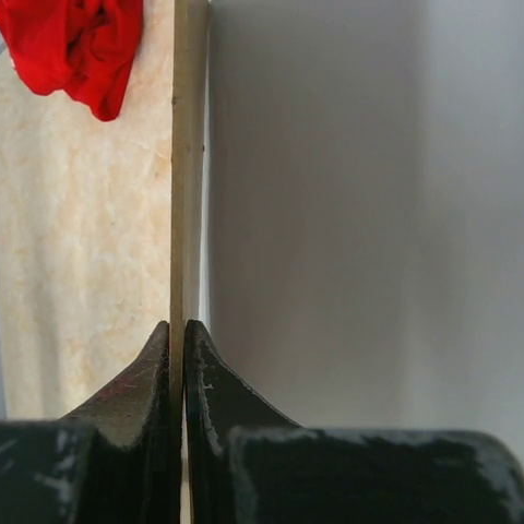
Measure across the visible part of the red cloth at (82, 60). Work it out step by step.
Real span ~ 11.9 cm
Endpoints: (13, 60), (132, 60)
Apparent span = 132 - 13 = 119 px
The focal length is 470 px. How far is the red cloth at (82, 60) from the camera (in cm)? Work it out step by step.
Depth = focal length * real span / apparent span = 470 * 11.9 / 119 = 47.0 cm
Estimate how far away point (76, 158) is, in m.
0.588
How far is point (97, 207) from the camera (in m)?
0.555
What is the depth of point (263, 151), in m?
0.333
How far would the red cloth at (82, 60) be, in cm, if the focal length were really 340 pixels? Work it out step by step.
Depth = focal length * real span / apparent span = 340 * 11.9 / 119 = 34.0 cm
